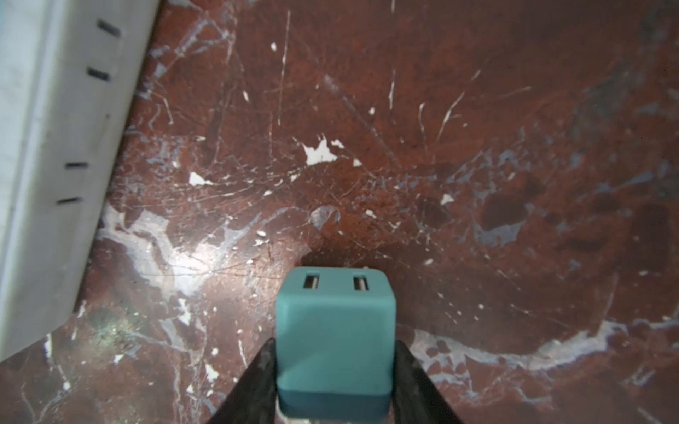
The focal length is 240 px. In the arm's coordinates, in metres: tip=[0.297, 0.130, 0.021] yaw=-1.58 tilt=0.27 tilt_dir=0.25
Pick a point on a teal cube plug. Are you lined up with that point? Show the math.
Teal cube plug: at (336, 330)
Where the gripper would land: (327, 350)
Gap right in the image ≈ 0.004 m
Gap up in the image ≈ 0.018 m
Image right, in the arm's axes = (cos(yaw), sin(yaw)) = (cos(-1.58), sin(-1.58)) = (-0.009, -1.000)
Image up, in the arm's axes = (-sin(yaw), cos(yaw)) = (1.000, -0.009)
Move = gap right * image right + gap up * image up = 0.004 * (-0.009, -1.000) + 0.018 * (1.000, -0.009) = (0.018, -0.004) m
Goal = tip + move = (0.297, 0.130) + (0.018, -0.004) = (0.315, 0.126) m
Distance to move = sqrt(0.018^2 + (-0.004)^2) = 0.018 m
Lined up (within 0.02 m)? 0.018 < 0.02, so yes
